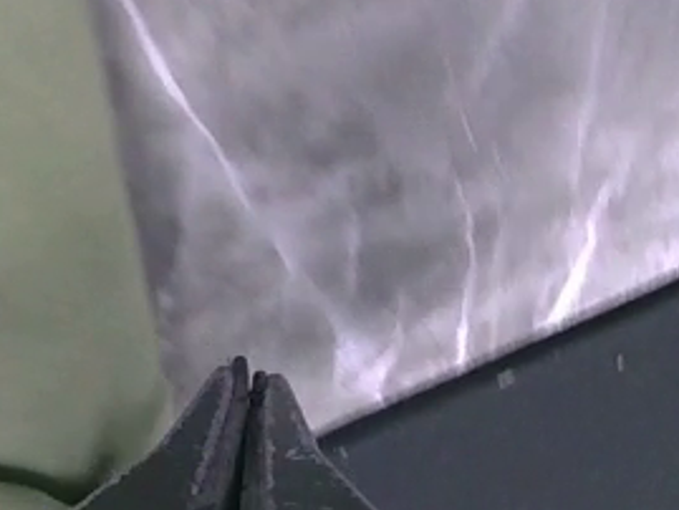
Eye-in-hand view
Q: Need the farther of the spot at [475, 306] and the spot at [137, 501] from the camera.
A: The spot at [475, 306] is deeper.
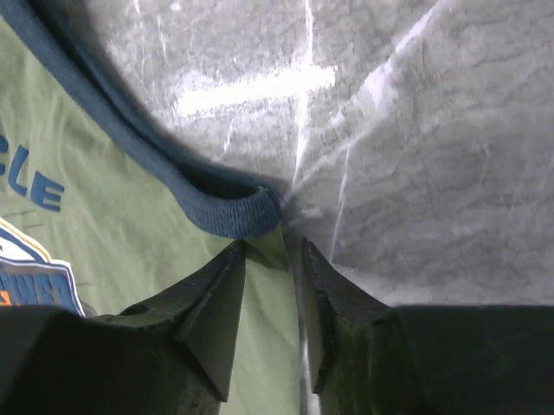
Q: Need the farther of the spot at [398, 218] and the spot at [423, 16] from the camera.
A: The spot at [398, 218] is deeper.
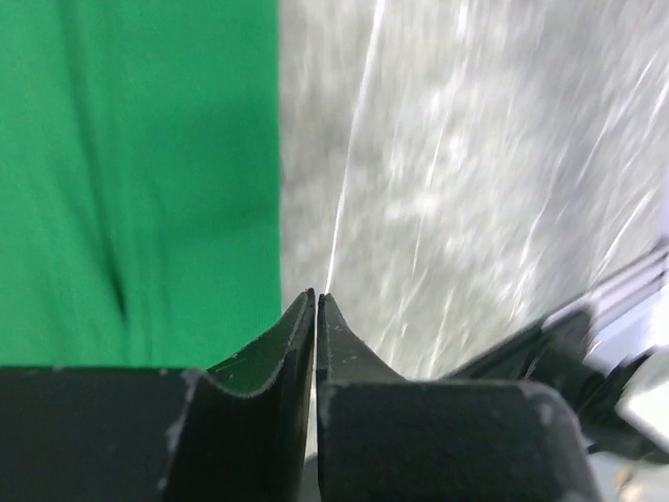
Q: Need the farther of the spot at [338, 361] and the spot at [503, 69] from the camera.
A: The spot at [503, 69] is deeper.
